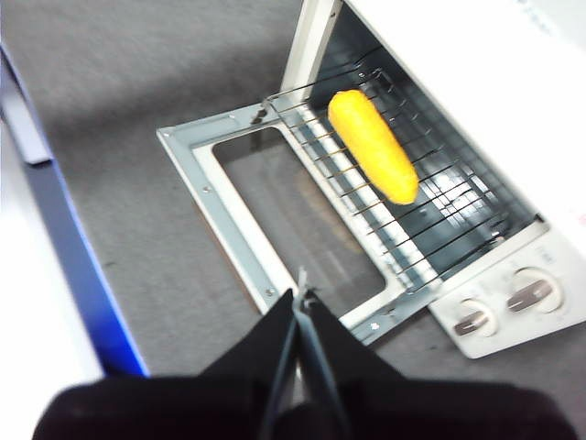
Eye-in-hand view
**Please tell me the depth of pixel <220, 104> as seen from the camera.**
About 0.523 m from the camera.

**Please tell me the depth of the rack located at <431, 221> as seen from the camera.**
About 0.467 m from the camera.

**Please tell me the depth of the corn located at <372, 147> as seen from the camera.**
About 0.407 m from the camera.

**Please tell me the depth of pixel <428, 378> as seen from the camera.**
About 0.419 m from the camera.

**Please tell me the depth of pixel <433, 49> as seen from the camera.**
About 0.331 m from the camera.

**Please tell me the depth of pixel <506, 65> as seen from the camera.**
About 0.323 m from the camera.

